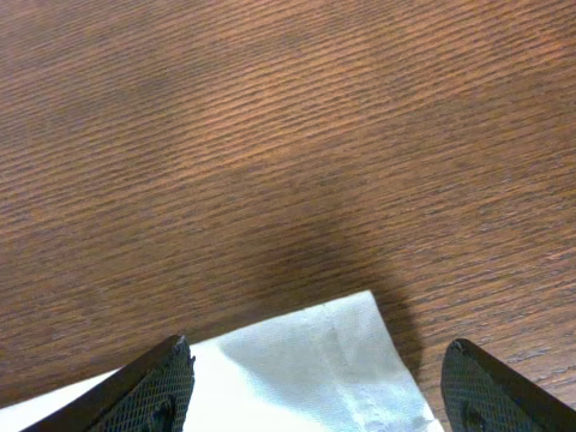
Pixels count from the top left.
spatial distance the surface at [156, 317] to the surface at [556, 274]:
11.9 cm
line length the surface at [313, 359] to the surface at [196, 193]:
6.4 cm
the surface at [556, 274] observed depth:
10.6 cm
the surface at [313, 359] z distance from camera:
11.2 cm
